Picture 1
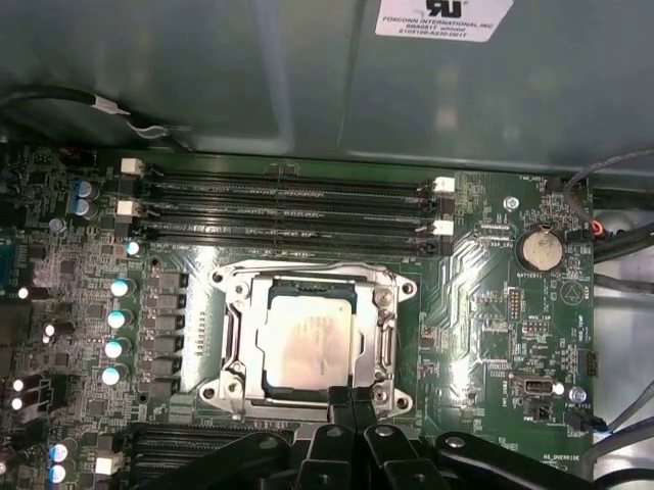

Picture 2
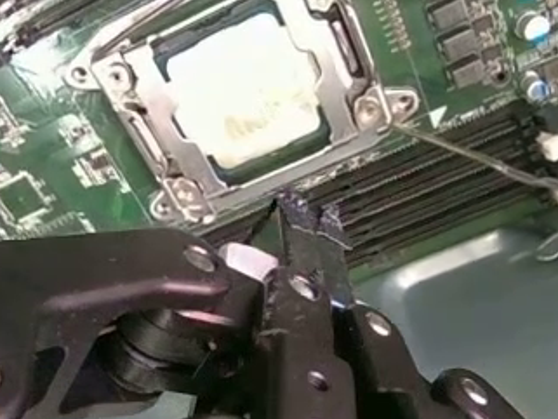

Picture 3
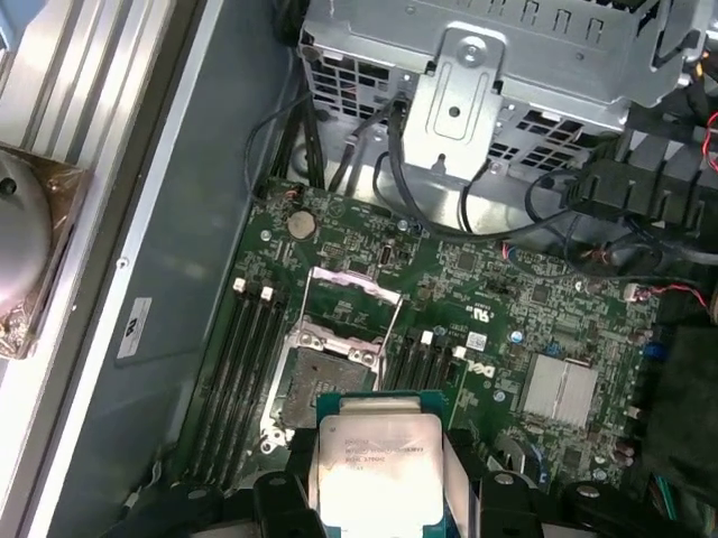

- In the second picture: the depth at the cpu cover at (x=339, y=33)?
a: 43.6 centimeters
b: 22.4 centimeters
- b: 22.4 centimeters
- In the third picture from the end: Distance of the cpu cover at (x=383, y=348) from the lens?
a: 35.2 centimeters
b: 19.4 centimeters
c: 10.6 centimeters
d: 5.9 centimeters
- b: 19.4 centimeters
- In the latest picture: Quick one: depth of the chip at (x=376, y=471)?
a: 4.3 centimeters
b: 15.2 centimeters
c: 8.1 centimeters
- b: 15.2 centimeters
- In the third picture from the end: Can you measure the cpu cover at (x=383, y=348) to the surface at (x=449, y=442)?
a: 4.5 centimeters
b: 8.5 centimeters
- b: 8.5 centimeters
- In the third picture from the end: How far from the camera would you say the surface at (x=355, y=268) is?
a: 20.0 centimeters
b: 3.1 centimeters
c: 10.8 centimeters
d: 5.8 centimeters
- a: 20.0 centimeters
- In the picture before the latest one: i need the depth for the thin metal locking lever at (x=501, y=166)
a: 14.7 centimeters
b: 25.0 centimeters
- b: 25.0 centimeters
